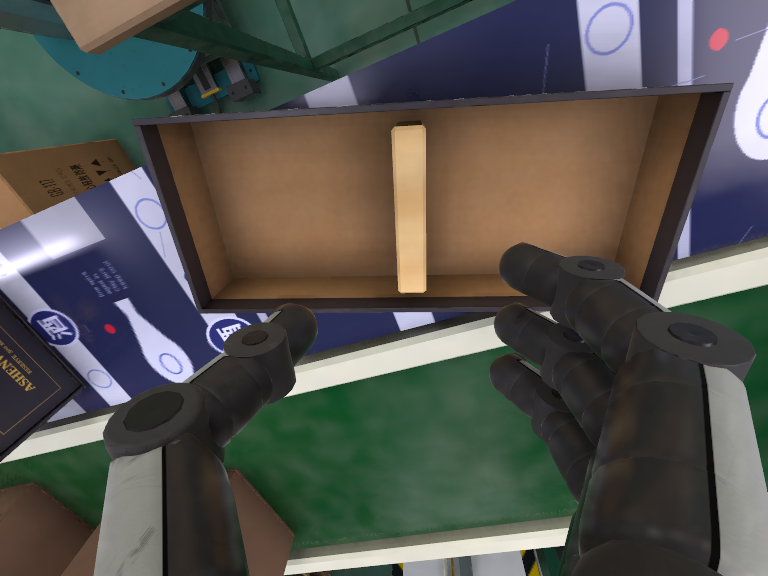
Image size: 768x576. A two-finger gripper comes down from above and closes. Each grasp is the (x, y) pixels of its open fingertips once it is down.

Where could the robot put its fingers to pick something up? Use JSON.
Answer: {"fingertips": [[381, 207], [440, 205]]}

